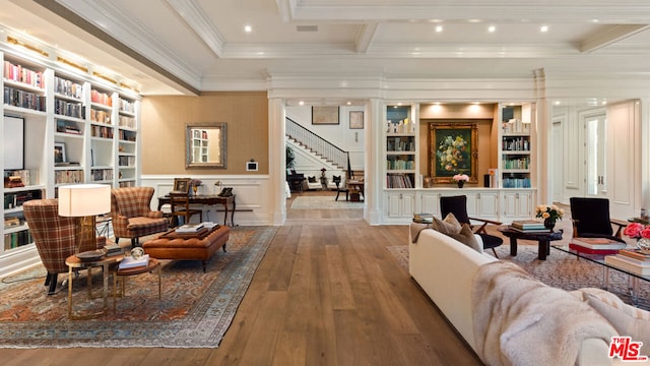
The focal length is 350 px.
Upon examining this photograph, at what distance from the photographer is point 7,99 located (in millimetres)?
4398

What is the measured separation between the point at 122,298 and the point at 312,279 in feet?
6.46

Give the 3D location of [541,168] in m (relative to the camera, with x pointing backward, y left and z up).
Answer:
(-7.77, -4.76, 0.32)

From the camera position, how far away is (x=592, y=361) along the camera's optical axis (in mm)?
1448

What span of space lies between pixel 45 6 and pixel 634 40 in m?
8.53

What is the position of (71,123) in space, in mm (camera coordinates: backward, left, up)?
(-5930, 4249, 996)

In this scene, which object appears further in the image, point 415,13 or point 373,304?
point 415,13

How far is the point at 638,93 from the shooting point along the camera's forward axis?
7547mm

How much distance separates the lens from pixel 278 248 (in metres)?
5.64

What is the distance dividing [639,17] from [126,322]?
724 centimetres

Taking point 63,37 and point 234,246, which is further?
point 234,246

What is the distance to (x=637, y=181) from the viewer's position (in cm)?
761

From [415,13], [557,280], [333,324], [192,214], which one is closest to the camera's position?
[333,324]

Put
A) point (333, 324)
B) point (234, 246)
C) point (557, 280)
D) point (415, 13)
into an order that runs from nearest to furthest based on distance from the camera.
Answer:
point (333, 324), point (557, 280), point (415, 13), point (234, 246)

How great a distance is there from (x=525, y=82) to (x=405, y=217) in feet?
12.9

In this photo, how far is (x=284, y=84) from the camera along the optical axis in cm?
750

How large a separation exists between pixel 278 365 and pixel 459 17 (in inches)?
190

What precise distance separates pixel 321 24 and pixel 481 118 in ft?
15.5

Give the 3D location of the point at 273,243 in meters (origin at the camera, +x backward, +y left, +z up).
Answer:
(-6.00, 0.87, -1.03)

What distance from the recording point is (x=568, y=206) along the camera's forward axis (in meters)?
9.95

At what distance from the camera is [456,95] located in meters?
7.79

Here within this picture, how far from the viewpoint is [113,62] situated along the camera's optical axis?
569 cm

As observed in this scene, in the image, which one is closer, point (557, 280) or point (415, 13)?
point (557, 280)
